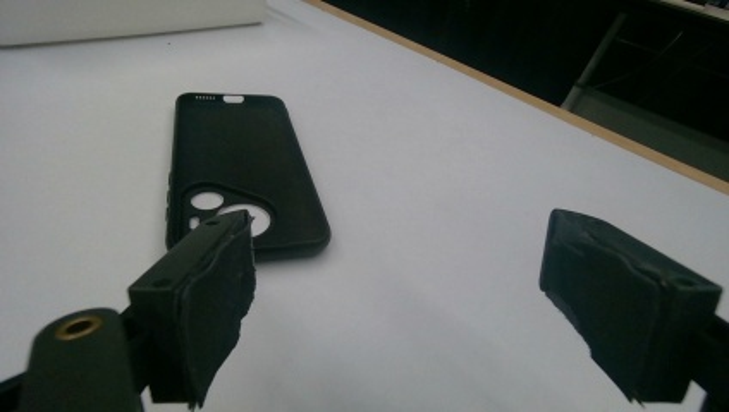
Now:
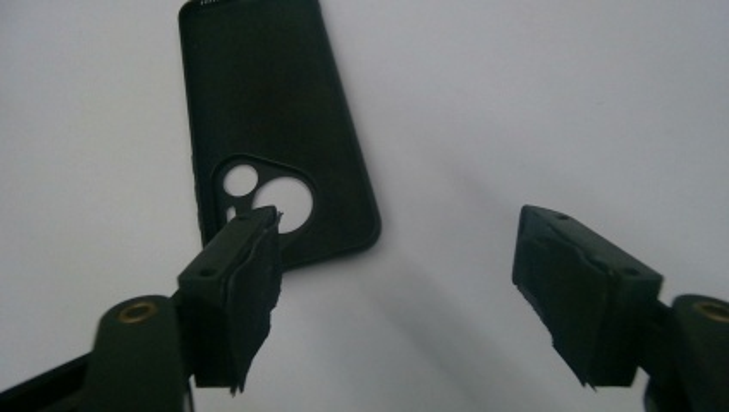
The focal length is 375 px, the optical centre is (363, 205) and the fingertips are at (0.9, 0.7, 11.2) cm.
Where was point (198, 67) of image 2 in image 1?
[185, 130]
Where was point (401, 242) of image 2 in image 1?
[350, 249]
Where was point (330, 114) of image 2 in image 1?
[291, 167]
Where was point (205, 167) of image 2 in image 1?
[177, 185]
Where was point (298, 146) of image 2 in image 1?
[262, 183]
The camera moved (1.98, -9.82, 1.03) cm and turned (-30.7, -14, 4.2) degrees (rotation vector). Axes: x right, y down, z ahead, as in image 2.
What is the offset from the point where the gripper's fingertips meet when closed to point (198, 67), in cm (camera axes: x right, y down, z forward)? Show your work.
Same point in image 1: (185, 130)
Lens distortion: small
Corrected for the turn = (185, 130) rotated by (30.7, 14, -4.2) degrees = (242, -96)
Shift in y = -96 - 67 = -163 px
Pixels from centre = -96 - 205 = -301 px
Depth = (focal length * move down - pixels from centre * move ahead) / shift = (375 * (-9.82) - (-301) * 1.03) / (-163) = (-3682.5 - (-310.03)) / (-163) = -3372.47 / (-163) = 20.7 cm
Right of the camera = (x - centre x) * depth / focal length = (198 - 363) * 20.7 / 375 = -9.1 cm
Down from the camera = (y - centre y) * depth / focal length = (67 - 205) * 20.7 / 375 = -7.6 cm
From the fingertips = (right, down, depth) - fingertips = (-9.1, -7.6, 20.7) - (0.9, 0.7, 11.2) = (-10.0, -8.3, 9.5) cm
If I closed now, would that point be between the fingertips? no
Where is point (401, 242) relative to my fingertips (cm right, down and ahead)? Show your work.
Same point in image 1: (350, 249)
Lens distortion: small
Corrected for the turn = (350, 249) rotated by (30.7, 14, -4.2) degrees = (444, 33)
Shift in y = 33 - 242 = -209 px
Pixels from centre = 33 - 205 = -172 px
Depth = (focal length * move down - pixels from centre * move ahead) / shift = (375 * (-9.82) - (-172) * 1.03) / (-209) = (-3682.5 - (-177.16)) / (-209) = -3505.34 / (-209) = 16.8 cm
Right of the camera = (x - centre x) * depth / focal length = (401 - 363) * 16.8 / 375 = 1.7 cm
Down from the camera = (y - centre y) * depth / focal length = (242 - 205) * 16.8 / 375 = 1.7 cm
From the fingertips = (right, down, depth) - fingertips = (1.7, 1.7, 16.8) - (0.9, 0.7, 11.2) = (0.8, 1.0, 5.6) cm
If I closed now, would that point be between the fingertips? no
